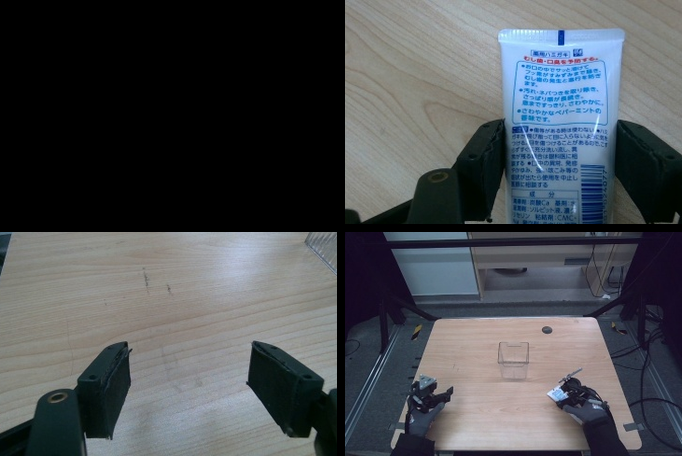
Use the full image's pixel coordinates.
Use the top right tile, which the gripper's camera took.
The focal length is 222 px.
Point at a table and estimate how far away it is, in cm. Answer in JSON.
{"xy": [402, 76], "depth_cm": 11.7}
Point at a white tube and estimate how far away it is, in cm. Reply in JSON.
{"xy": [559, 133], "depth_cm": 9.0}
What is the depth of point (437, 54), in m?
0.117
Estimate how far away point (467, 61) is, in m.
0.116
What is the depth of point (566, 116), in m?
0.093
